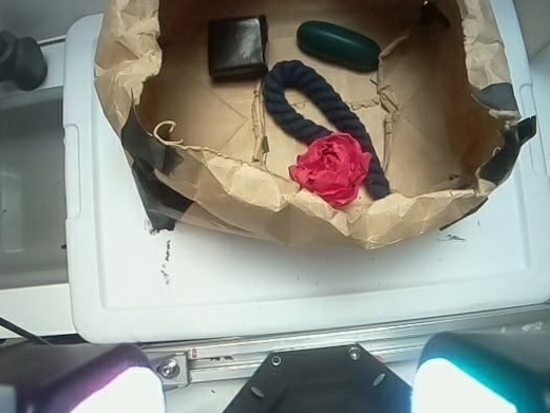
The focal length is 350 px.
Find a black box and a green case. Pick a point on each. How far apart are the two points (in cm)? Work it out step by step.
Black box: pixel (238, 47), depth ≈ 26.8 cm
Green case: pixel (337, 44), depth ≈ 27.4 cm
Offset across the image ≈ 7.9 cm
Depth offset = 27.4 - 26.8 = 0.6 cm
Distance = √(offset across the image² + depth offset²) = √(7.9² + 0.6²) = 7.9 cm
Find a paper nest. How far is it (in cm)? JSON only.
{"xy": [221, 185], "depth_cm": 17.0}
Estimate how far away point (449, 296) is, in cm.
27.0
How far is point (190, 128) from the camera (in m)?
0.280
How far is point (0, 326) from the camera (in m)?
0.275
